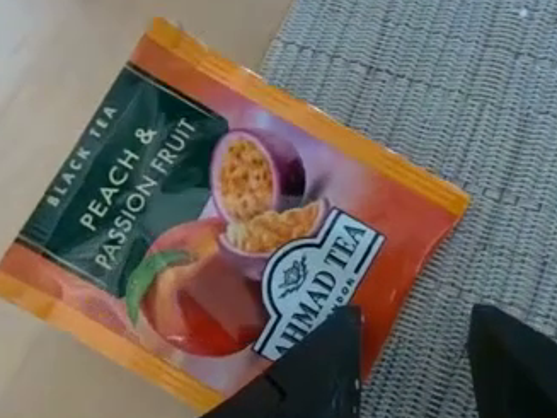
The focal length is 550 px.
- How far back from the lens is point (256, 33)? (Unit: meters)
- 0.134 meters
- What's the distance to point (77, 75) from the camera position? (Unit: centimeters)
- 14.5 centimeters
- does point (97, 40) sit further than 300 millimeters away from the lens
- No
